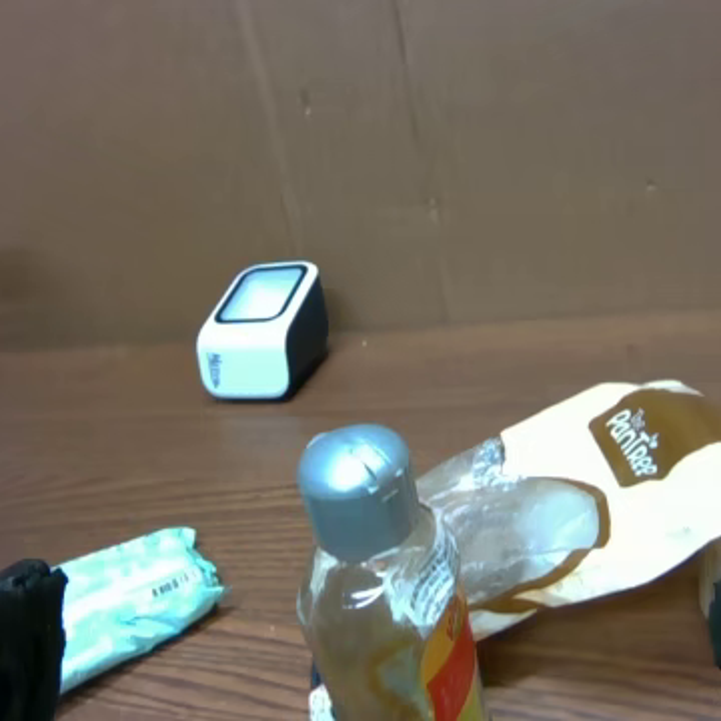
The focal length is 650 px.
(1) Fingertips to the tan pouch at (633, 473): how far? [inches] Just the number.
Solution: 8.6
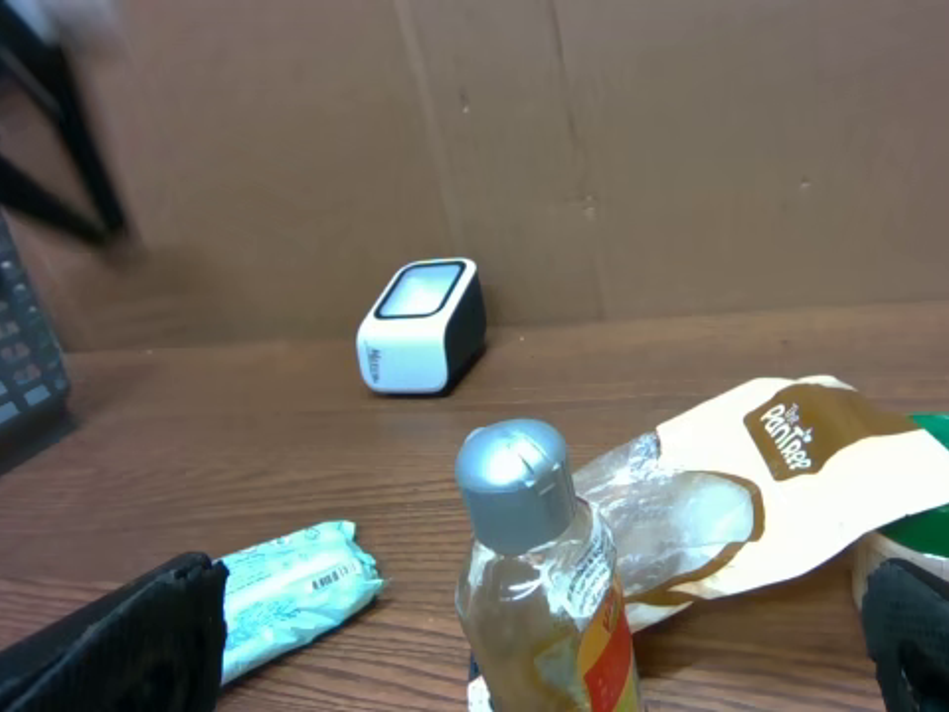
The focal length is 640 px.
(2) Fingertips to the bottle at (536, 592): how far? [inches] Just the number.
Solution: 3.4
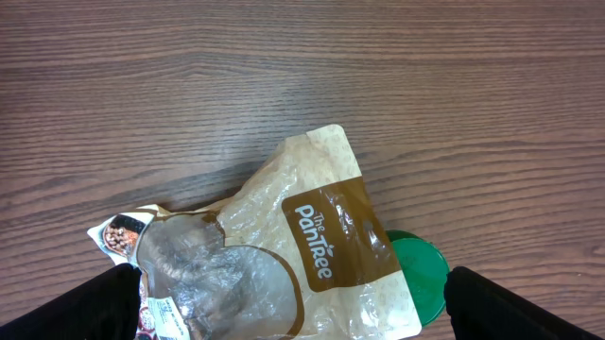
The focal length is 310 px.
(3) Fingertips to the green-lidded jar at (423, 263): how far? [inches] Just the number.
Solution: 5.7
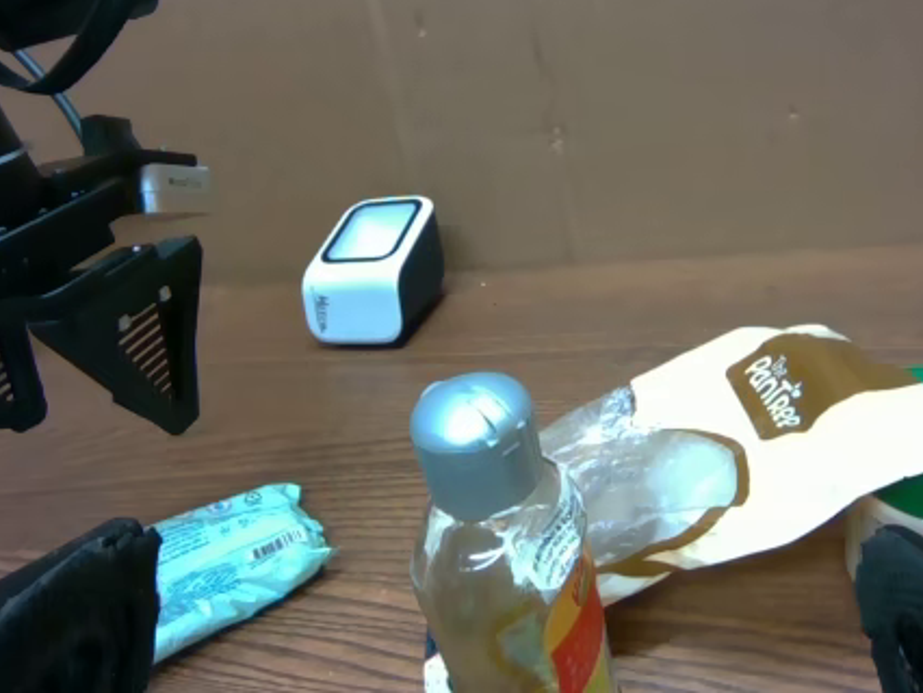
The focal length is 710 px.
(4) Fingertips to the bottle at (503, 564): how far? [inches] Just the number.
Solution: 3.4
